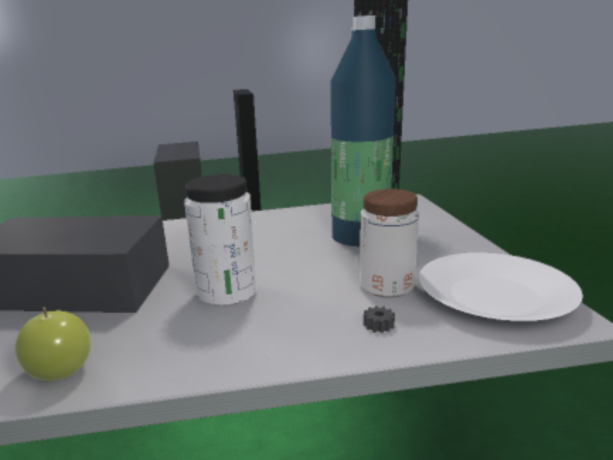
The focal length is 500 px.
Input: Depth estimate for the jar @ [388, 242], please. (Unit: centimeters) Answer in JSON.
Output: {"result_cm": 57.8}
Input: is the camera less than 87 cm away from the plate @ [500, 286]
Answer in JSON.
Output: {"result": true}
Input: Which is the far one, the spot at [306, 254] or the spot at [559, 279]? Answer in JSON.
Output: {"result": "spot at [306, 254]"}
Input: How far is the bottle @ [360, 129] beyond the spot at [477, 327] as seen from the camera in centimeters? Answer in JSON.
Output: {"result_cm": 14.9}
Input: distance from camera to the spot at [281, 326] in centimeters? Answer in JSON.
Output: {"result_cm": 55.4}
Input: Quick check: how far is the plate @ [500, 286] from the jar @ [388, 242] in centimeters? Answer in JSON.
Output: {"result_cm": 15.4}
